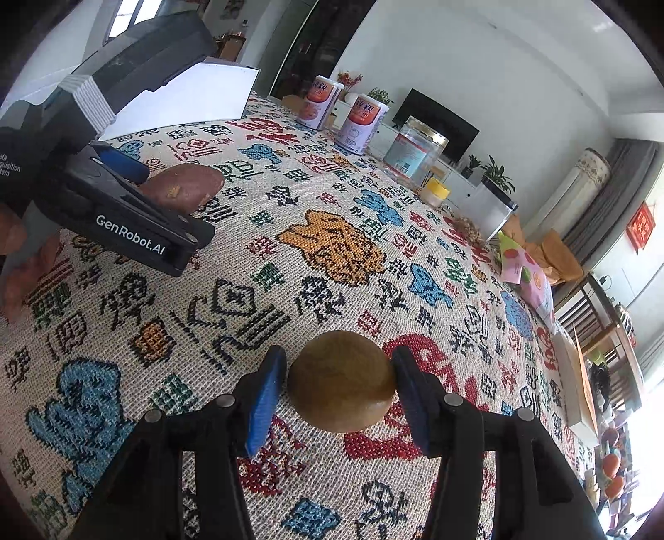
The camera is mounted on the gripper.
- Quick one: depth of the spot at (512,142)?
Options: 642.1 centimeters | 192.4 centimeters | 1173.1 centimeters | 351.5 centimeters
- 192.4 centimeters
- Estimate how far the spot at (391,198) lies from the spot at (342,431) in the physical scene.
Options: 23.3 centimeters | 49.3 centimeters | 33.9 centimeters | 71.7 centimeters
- 33.9 centimeters
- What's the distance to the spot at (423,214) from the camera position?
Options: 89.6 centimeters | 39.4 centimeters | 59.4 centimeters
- 39.4 centimeters
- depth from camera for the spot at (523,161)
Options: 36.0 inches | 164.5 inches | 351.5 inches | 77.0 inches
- 77.0 inches
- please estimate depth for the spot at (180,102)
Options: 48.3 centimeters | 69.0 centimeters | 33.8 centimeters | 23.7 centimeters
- 23.7 centimeters
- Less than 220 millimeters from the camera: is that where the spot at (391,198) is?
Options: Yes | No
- No
